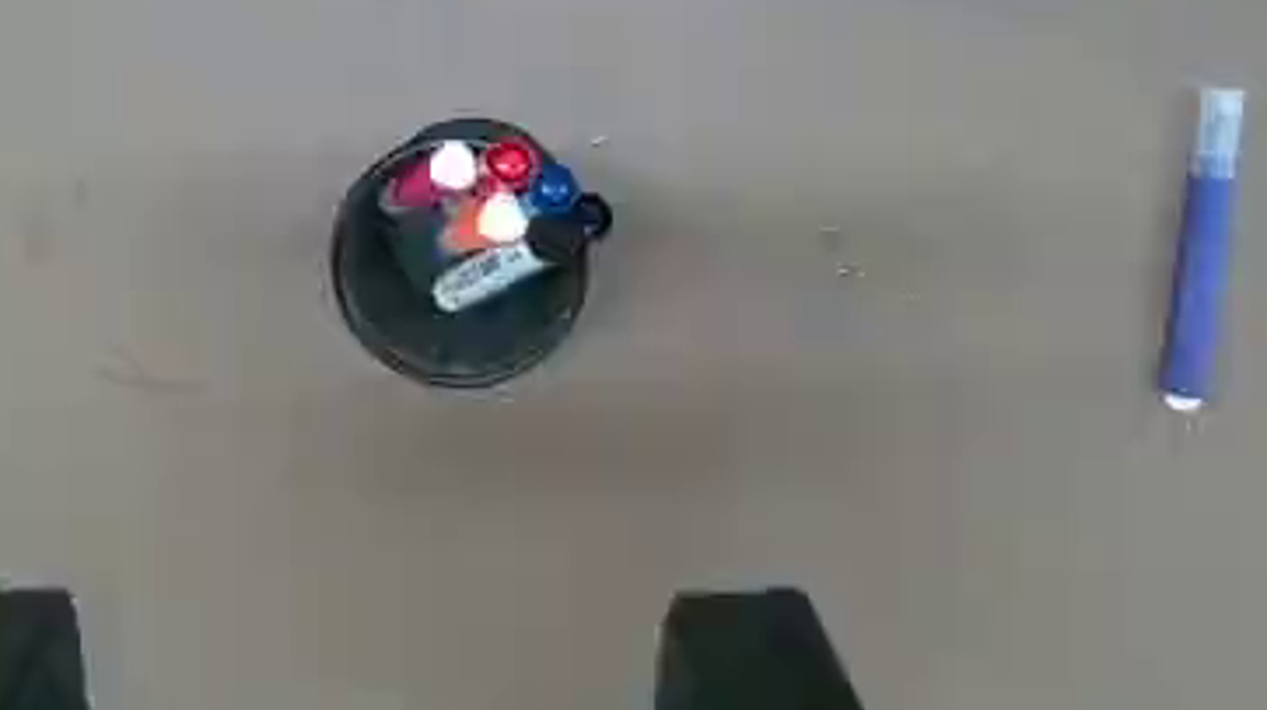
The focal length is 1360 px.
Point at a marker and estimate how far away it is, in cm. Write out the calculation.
Pixel: (1209, 197)
Opposite edges: (1181, 410), (1226, 87)
Size in the image = √((1226 − 1181)² + (410 − 87)²) = 326 px
Real size ≈ 13.4 cm
Distance = focal length × real size ÷ size in the image = 1360 × 13.4 ÷ 326 = 55.9 cm
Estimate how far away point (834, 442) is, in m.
0.573
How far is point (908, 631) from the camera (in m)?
0.585
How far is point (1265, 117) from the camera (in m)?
0.543
